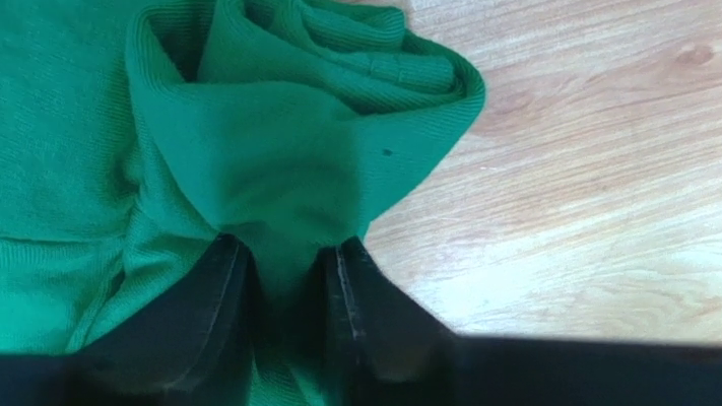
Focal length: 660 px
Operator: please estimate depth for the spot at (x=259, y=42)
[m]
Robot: Somewhere near 0.125 m.
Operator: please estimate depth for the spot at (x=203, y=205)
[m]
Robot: Somewhere near 0.133 m.
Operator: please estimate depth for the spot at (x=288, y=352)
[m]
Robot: Somewhere near 0.132 m.
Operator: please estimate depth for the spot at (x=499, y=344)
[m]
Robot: Somewhere near 0.036 m.
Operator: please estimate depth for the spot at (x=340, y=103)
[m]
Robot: Somewhere near 0.128 m.
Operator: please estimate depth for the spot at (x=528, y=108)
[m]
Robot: Somewhere near 0.166 m.
